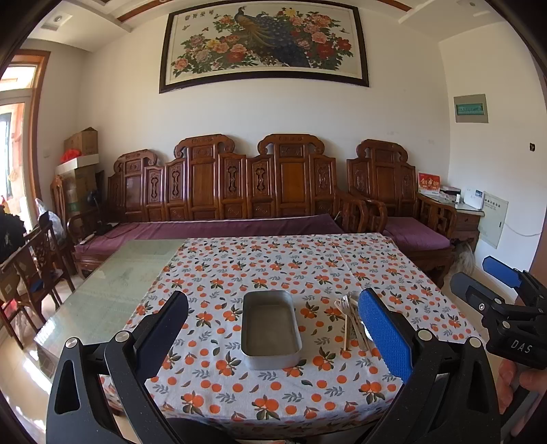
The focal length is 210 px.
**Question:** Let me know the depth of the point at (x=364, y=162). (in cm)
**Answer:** 156.1 cm.

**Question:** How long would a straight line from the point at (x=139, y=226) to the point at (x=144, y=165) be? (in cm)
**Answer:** They're about 55.3 cm apart.

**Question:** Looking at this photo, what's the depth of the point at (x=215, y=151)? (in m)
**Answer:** It's 1.539 m away.

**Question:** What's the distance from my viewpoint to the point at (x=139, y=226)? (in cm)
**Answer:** Roughly 149.4 cm from the viewpoint.

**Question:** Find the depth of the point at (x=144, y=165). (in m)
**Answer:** The depth is 1.551 m.

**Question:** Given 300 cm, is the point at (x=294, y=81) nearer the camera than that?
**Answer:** yes

